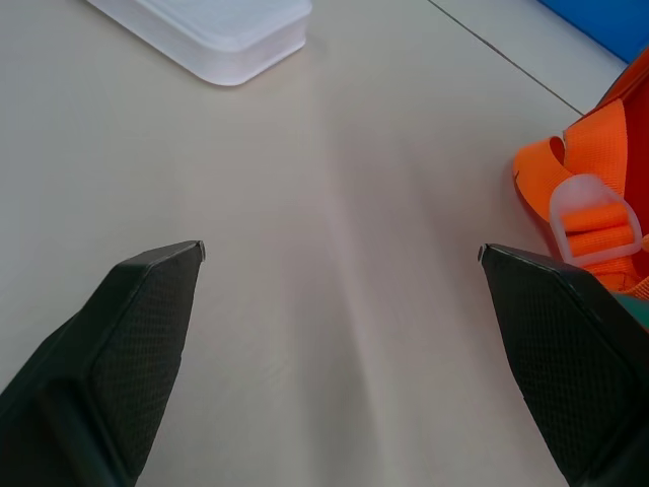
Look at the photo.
Depth reading at the orange strap @ (590,213)? No need to be exact. approx. 18 cm
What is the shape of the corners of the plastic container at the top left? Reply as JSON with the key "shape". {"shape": "rounded"}
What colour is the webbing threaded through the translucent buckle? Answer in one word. Orange
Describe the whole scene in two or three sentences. Two dark gripper fingers with textured inner faces reach in over a pale, smooth surface. A whitish plastic container sits at the top left, and a bright item with webbing and a translucent buckle is at the right edge. A bit of something blue shows in the top right corner.
Tell me how far into the scene point (561,423) sits, measured from the camera. No need to be exact. approx. 7 cm
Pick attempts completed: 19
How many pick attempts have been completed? 19 pick attempts
Compute the depth of point (579,156) in camera coordinates. No need to be exact. approx. 19 cm
